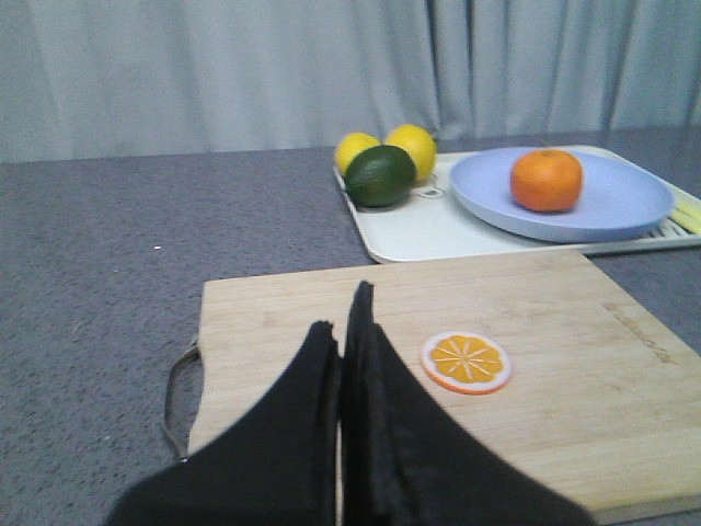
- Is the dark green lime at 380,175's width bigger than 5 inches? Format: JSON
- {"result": false}
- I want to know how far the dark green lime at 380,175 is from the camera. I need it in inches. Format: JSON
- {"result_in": 22.3}
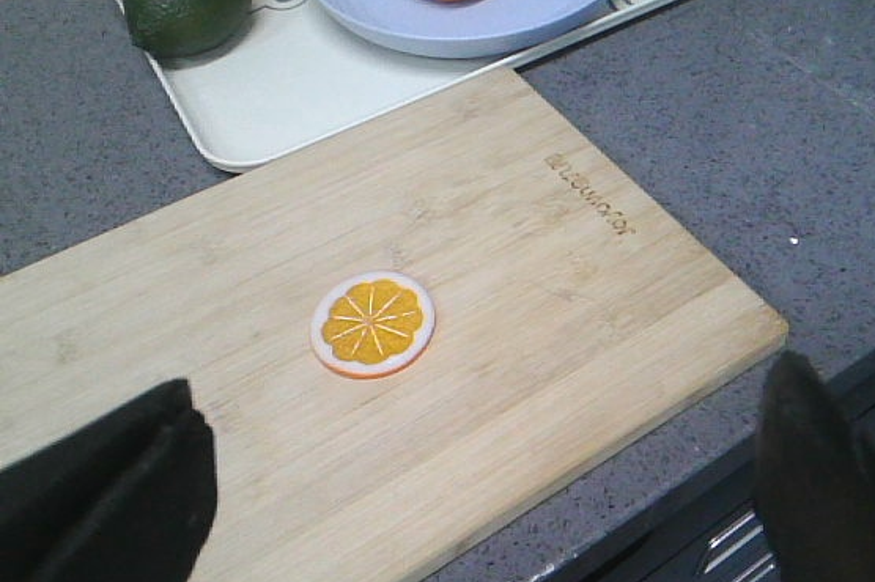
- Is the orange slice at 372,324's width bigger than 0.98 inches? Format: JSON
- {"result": true}
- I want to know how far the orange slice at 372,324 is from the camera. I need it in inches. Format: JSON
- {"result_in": 14.0}
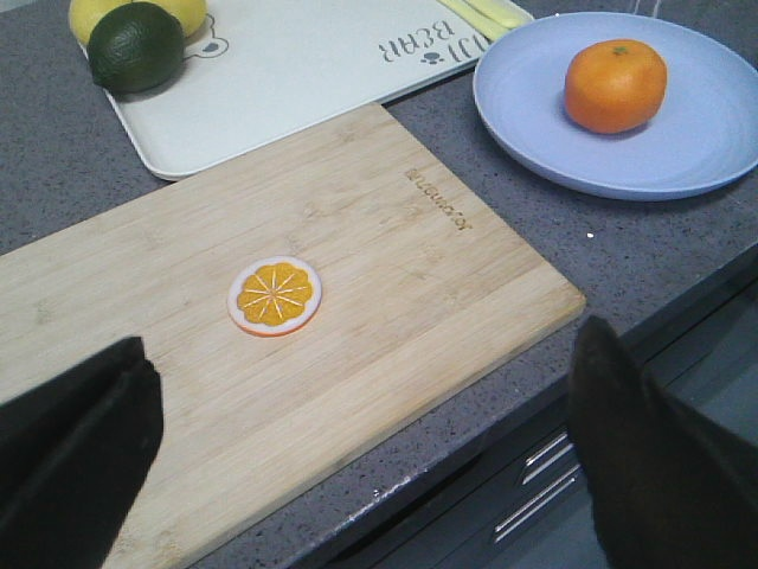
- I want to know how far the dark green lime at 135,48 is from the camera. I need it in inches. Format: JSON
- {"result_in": 18.9}
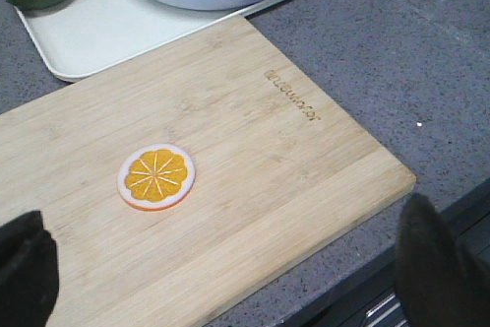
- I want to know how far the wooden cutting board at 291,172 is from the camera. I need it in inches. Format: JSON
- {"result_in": 14.0}
